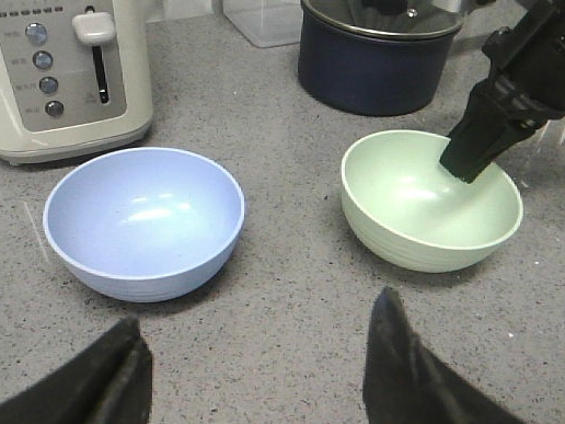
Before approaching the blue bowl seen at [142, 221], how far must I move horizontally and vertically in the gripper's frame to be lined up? The sideways and vertical offset from the gripper's axis to the blue bowl seen at [142, 221] is 9.3 cm to the left and 6.1 cm down.
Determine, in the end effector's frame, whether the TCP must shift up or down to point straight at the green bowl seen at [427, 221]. In the gripper's own frame, pointing straight at the green bowl seen at [427, 221] requires the gripper to move down.
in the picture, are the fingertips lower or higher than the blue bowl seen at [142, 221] In the picture, the fingertips appear lower than the blue bowl seen at [142, 221].
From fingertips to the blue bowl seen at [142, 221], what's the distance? The gap between the jaw tips and the blue bowl seen at [142, 221] is about 32.1 cm.
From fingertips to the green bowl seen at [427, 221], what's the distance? The gap between the jaw tips and the green bowl seen at [427, 221] is about 36.3 cm.
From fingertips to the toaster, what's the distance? The gap between the jaw tips and the toaster is about 37.5 cm.
